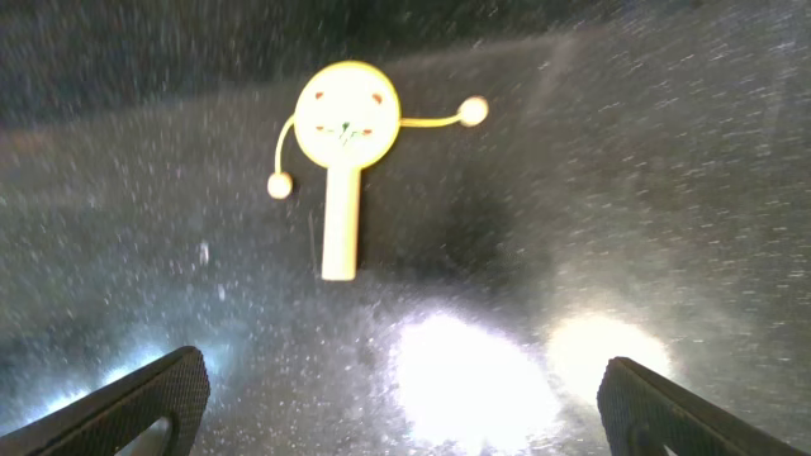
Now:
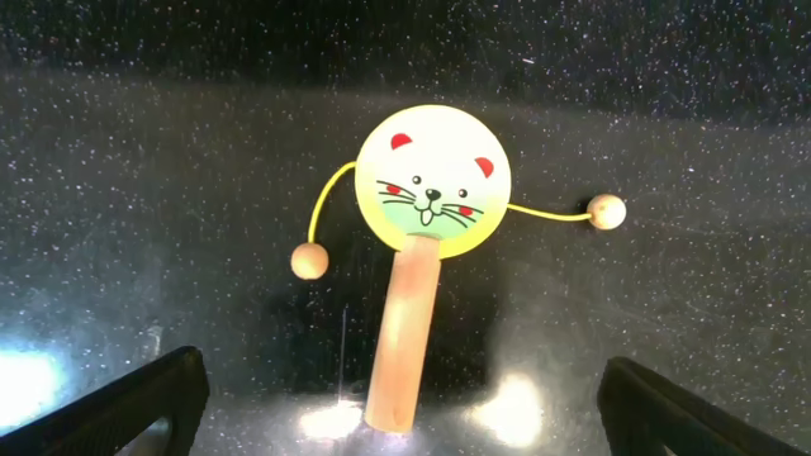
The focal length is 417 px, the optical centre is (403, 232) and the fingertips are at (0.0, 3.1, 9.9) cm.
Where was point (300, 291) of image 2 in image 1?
[281, 207]
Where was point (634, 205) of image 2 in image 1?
[502, 102]
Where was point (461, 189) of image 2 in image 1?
[363, 117]
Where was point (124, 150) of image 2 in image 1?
[169, 141]
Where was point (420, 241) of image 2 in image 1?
[340, 158]
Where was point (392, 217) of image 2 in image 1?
[321, 146]
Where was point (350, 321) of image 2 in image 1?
[315, 221]
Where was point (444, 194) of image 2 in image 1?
[351, 123]
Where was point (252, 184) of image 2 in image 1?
[243, 144]
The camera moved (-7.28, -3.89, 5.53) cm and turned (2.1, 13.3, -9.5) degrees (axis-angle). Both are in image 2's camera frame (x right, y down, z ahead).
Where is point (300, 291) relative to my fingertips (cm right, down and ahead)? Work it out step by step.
Match in image 1: (281, 207)
Lens distortion: small
Without the rotation = (281, 207) rotated by (-2.1, -13.3, 9.5) degrees = (172, 190)
Shift in x = 172 - 300 = -128 px
Pixels from centre = 172 - 403 = -231 px
Depth = (focal length * move right - pixels from centre * move ahead) / shift = (417 * (-7.28) - (-231) * 5.53) / (-128) = (-3035.76 - (-1277.43)) / (-128) = -1758.33 / (-128) = 13.7 cm
Right of the camera = (x - centre x) * depth / focal length = (300 - 403) * 13.7 / 417 = -3.4 cm
Down from the camera = (y - centre y) * depth / focal length = (291 - 232) * 13.7 / 417 = 1.9 cm
From the fingertips = (right, down, depth) - fingertips = (-3.4, 1.9, 13.7) - (0.0, 3.1, 9.9) = (-3.4, -1.2, 3.8) cm
Between the fingers? no
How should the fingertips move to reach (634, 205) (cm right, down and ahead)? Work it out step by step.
Match in image 1: (502, 102)
Lens distortion: small
Without the rotation = (502, 102) rotated by (-2.1, -13.3, 9.5) degrees = (421, 132)
Shift in x = 421 - 634 = -213 px
Pixels from centre = 421 - 403 = 18 px
Depth = (focal length * move right - pixels from centre * move ahead) / shift = (417 * (-7.28) - 18 * 5.53) / (-213) = (-3035.76 - 99.54) / (-213) = -3135.3 / (-213) = 14.7 cm
Right of the camera = (x - centre x) * depth / focal length = (634 - 403) * 14.7 / 417 = 8.1 cm
Down from the camera = (y - centre y) * depth / focal length = (205 - 232) * 14.7 / 417 = -1.0 cm
From the fingertips = (right, down, depth) - fingertips = (8.1, -1.0, 14.7) - (0.0, 3.1, 9.9) = (8.1, -4.1, 4.8) cm
Between the fingers? no
